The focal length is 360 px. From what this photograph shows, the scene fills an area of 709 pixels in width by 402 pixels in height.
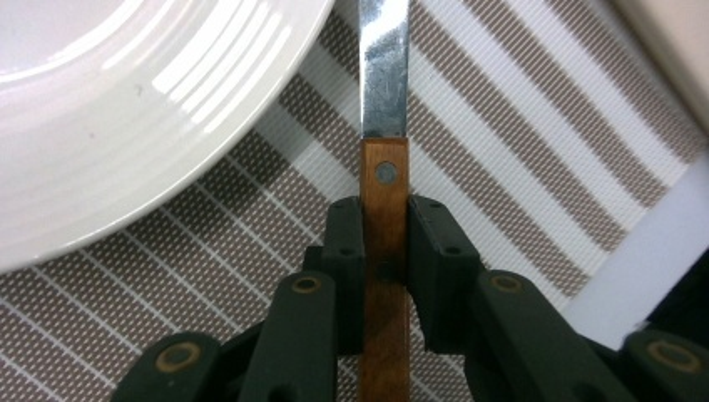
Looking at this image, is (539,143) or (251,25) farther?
(539,143)

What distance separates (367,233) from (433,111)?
56mm

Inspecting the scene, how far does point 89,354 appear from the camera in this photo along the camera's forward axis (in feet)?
0.377

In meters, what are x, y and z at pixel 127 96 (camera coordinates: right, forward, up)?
(-0.060, 0.096, 0.028)

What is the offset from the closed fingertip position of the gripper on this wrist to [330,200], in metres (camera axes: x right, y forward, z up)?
(-0.018, 0.009, 0.008)

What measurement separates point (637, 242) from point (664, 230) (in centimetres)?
1.2

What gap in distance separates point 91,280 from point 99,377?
0.032 m

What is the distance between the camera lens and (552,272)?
0.447 feet

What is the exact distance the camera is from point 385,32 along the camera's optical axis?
92 millimetres

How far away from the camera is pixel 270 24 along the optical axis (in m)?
0.090

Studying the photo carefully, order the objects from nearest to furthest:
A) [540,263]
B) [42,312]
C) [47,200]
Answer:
[47,200], [42,312], [540,263]

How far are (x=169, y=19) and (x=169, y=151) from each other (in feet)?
0.134

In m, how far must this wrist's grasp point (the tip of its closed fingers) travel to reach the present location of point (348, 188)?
0.019

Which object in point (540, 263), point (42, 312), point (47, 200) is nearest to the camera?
point (47, 200)

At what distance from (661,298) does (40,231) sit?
20.7 centimetres

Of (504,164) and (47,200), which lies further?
(504,164)

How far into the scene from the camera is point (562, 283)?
0.137 m

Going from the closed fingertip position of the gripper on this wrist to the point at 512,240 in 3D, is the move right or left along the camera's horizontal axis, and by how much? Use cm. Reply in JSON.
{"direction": "right", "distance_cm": 4.8}

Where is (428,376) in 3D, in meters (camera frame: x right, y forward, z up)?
(0.027, 0.133, -0.064)

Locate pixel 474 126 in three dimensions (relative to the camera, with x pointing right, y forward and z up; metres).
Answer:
(0.042, 0.127, 0.026)

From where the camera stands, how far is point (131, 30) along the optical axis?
0.103 m

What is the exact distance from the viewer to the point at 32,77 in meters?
0.100

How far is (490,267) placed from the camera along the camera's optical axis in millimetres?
132

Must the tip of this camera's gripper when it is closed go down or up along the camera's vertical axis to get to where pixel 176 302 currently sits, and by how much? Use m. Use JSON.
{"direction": "down", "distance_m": 0.025}

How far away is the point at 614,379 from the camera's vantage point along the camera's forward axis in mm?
46

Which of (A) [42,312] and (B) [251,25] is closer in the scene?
(B) [251,25]
